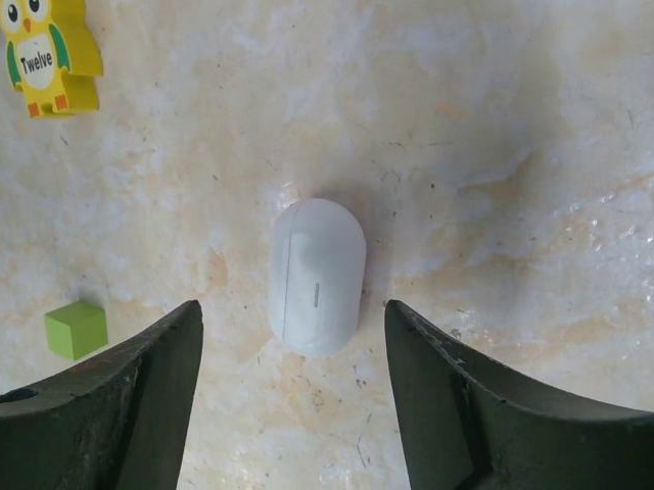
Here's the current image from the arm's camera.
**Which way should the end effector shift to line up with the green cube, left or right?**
I'm going with left.

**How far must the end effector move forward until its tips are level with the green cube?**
I'd say 5.5 centimeters.

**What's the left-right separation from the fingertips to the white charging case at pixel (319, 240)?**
Close to 0.9 centimeters right.

